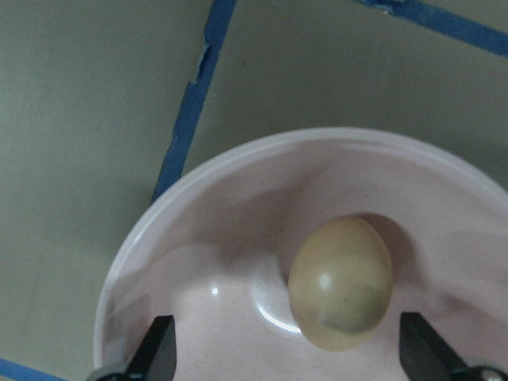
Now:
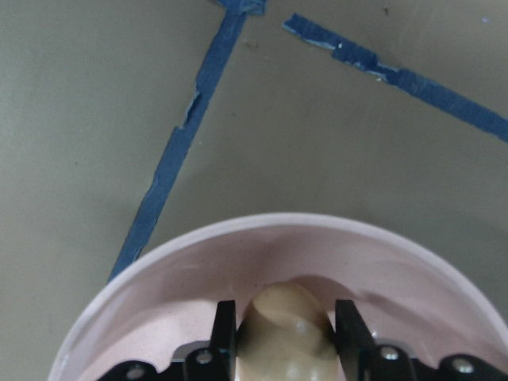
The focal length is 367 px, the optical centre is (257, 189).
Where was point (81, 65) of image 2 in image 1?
[93, 31]
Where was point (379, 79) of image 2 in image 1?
[385, 12]
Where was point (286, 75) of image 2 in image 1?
[292, 19]
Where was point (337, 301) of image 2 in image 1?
moved
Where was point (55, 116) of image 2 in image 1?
[74, 83]
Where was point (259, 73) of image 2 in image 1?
[265, 19]
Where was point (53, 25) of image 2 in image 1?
out of view
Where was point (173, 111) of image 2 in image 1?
[185, 66]
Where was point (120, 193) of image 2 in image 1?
[142, 152]
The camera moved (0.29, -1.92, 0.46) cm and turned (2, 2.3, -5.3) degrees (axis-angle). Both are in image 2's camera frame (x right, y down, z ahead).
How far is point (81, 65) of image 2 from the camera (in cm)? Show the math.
Same point in image 1: (93, 31)
Lens distortion: small
Corrected for the turn = (93, 31) rotated by (-2, -2.3, 5.3) degrees = (93, 28)
Disparity in y = 28 - 65 = -37 px
Pixels from centre = 28 - 189 = -161 px
Depth = (focal length * move down - pixels from centre * move ahead) / disparity = (367 * (-1.92) - (-161) * 0.46) / (-37) = (-704.64 - (-74.06)) / (-37) = -630.58 / (-37) = 17.0 cm
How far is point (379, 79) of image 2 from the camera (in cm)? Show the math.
Same point in image 1: (385, 12)
Lens distortion: small
Corrected for the turn = (385, 12) rotated by (-2, -2.3, 5.3) degrees = (382, 41)
Disparity in y = 41 - 79 = -38 px
Pixels from centre = 41 - 189 = -148 px
Depth = (focal length * move down - pixels from centre * move ahead) / disparity = (367 * (-1.92) - (-148) * 0.46) / (-38) = (-704.64 - (-68.08)) / (-38) = -636.56 / (-38) = 16.8 cm
